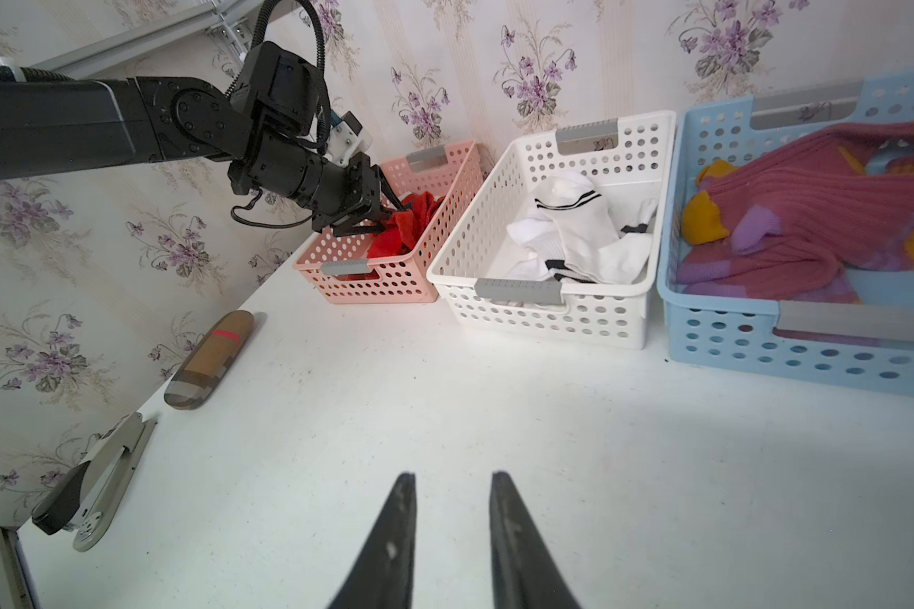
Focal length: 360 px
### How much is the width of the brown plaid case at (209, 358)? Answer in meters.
0.056

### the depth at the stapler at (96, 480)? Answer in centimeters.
41.5

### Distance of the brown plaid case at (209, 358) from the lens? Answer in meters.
0.517

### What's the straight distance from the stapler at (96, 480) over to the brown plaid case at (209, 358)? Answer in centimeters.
16.6

